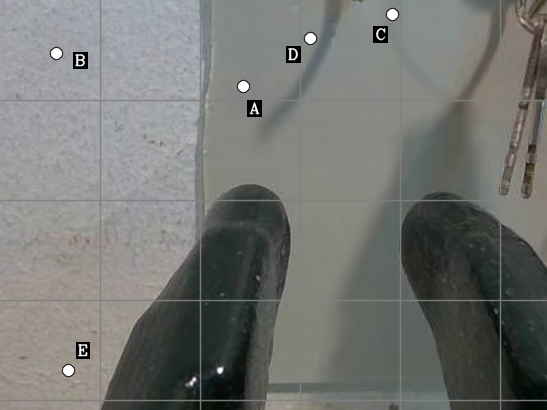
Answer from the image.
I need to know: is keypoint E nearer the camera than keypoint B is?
nope

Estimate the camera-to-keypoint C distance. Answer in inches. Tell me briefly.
Its depth is about 7.1 inches.

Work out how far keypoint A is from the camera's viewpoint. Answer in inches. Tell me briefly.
Roughly 7.4 inches from the viewpoint.

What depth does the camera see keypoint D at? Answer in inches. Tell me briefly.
7.2 inches.

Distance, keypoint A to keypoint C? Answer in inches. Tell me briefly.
It's about 2.4 inches.

